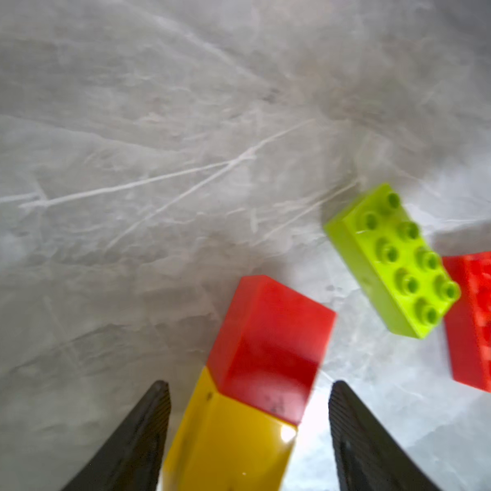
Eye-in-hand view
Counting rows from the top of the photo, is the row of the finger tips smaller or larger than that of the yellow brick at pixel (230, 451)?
Smaller.
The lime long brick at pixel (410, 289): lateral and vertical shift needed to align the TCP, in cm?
Right: 7.4 cm / up: 1.4 cm.
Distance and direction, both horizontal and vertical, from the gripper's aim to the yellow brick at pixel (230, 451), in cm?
Left: 0.6 cm / down: 0.4 cm.
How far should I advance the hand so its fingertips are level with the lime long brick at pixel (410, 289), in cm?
Roughly 4.1 cm.
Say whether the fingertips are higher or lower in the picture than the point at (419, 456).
Higher.
